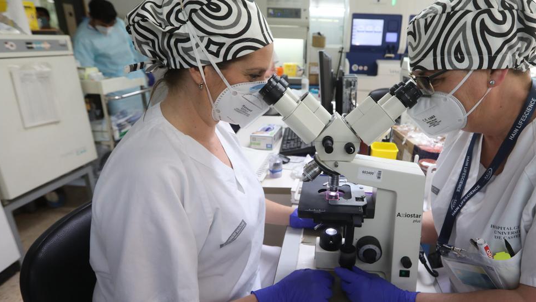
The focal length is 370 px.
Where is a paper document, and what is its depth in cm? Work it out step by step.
Location: (35, 93)
Endpoints: (28, 64), (42, 124)
Span in pixels = √((42 − 28)² + (124 − 64)²) = 62 px
Physical span ≈ 27.8 cm
Distance = focal length × physical span / span in pixels = 370 × 27.8 / 62 = 165.9 cm
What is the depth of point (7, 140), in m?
1.561
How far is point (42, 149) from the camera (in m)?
1.734
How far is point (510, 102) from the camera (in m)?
0.808
